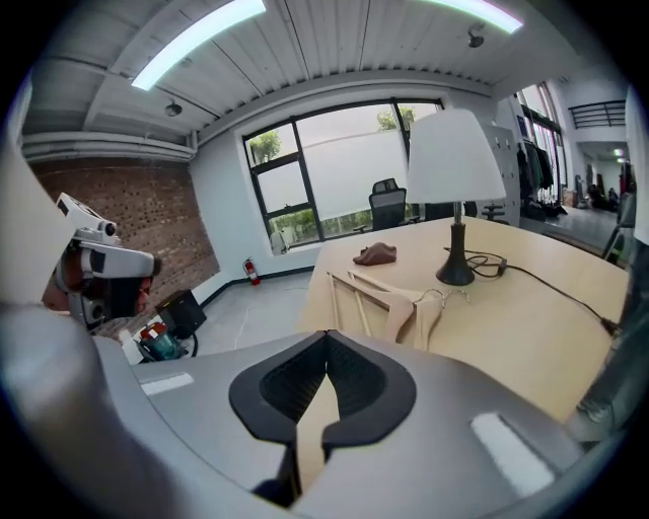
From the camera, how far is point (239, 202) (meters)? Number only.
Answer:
2.26
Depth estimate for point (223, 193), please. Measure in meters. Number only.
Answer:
2.20
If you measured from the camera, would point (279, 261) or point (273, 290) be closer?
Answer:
point (273, 290)
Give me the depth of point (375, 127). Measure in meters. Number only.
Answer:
1.97
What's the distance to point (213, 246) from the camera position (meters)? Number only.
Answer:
2.53
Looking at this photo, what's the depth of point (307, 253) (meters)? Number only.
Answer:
2.48
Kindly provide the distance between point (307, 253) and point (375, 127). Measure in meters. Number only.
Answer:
2.38
